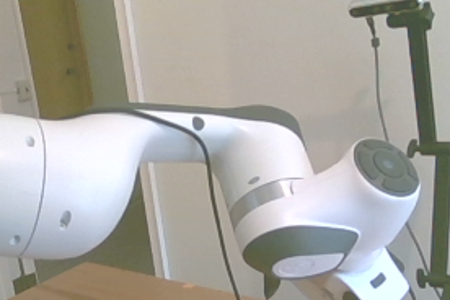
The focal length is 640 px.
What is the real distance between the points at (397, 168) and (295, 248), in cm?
11.8
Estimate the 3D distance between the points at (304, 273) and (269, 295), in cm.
26.4
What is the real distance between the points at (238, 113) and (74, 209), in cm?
24.7
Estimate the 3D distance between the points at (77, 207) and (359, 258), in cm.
33.0
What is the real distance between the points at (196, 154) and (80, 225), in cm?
20.2
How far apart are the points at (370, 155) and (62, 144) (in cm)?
28.7
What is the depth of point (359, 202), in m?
0.58
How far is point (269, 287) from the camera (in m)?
0.86
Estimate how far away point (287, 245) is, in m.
0.58
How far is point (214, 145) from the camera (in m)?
0.63
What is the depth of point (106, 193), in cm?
46.4
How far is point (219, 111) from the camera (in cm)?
63.0
